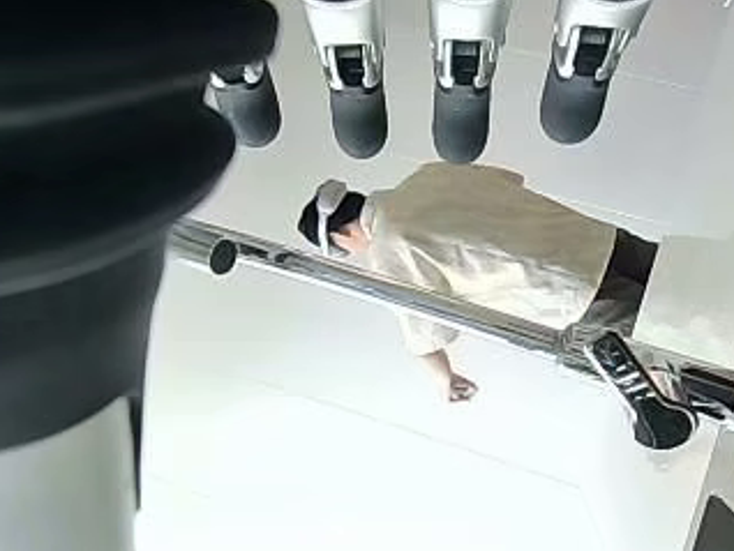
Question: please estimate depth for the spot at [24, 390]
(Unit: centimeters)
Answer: Approximately 5.3 centimeters

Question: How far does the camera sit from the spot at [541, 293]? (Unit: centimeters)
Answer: Approximately 159.0 centimeters

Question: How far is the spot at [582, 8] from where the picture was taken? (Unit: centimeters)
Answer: Approximately 13.6 centimeters

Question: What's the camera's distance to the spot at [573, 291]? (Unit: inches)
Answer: Approximately 61.2 inches

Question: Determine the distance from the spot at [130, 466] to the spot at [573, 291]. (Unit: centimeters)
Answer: Approximately 156.1 centimeters

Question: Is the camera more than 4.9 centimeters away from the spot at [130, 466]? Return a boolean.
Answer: True

